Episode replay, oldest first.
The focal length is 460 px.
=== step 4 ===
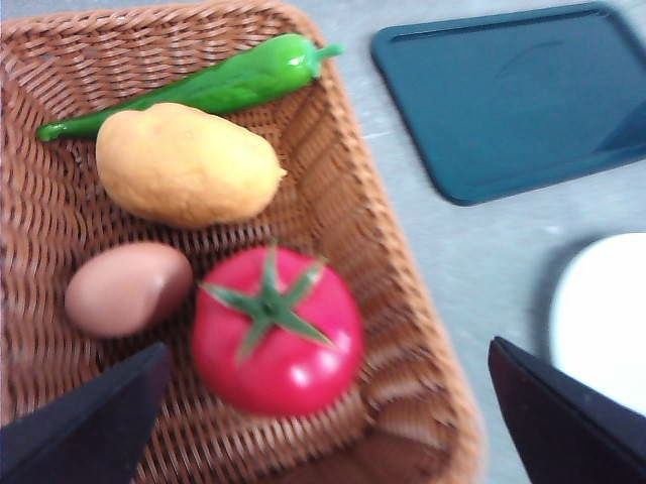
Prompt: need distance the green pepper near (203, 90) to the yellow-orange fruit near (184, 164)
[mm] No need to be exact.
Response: About 71 millimetres

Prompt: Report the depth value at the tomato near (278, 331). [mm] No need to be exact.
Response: About 196 millimetres

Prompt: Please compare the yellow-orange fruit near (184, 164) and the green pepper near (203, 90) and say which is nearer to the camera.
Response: The yellow-orange fruit

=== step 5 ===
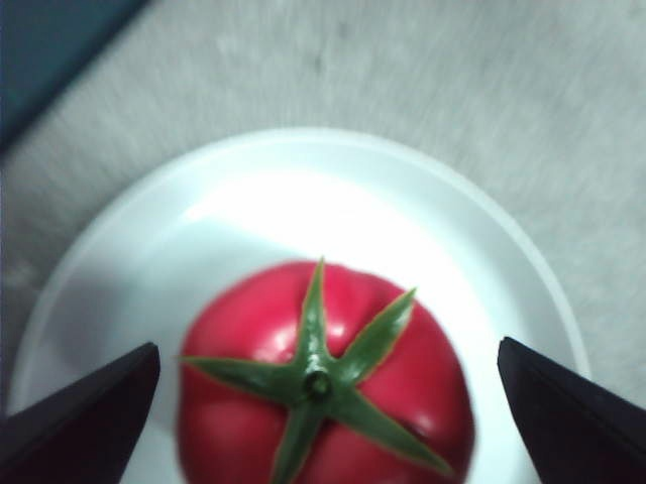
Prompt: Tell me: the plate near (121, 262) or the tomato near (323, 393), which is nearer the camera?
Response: The tomato

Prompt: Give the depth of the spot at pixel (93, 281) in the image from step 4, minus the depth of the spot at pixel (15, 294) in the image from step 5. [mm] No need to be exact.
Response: 57 millimetres

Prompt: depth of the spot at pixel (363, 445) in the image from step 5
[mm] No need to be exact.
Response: About 100 millimetres

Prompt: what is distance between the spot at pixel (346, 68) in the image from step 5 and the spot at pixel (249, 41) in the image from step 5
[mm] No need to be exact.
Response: About 46 millimetres

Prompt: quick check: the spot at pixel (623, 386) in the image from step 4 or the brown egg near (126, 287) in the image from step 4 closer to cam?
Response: The brown egg near (126, 287) in the image from step 4

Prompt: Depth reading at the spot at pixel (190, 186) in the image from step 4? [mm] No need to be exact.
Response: About 233 millimetres

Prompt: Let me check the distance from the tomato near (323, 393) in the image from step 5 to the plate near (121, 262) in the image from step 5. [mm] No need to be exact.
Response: About 100 millimetres

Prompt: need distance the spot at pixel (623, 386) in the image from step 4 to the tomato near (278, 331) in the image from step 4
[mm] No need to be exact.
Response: About 236 millimetres

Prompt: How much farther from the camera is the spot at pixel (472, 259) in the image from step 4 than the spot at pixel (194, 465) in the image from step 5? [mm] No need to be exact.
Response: 209 millimetres

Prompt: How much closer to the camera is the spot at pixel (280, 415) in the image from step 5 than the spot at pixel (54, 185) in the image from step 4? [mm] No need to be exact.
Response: 155 millimetres

